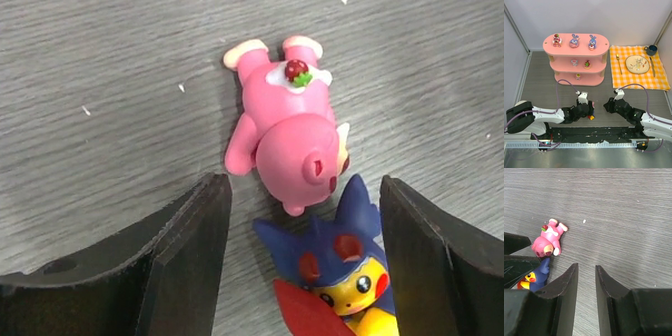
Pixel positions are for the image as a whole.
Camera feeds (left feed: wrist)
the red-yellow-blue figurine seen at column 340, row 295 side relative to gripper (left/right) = Right
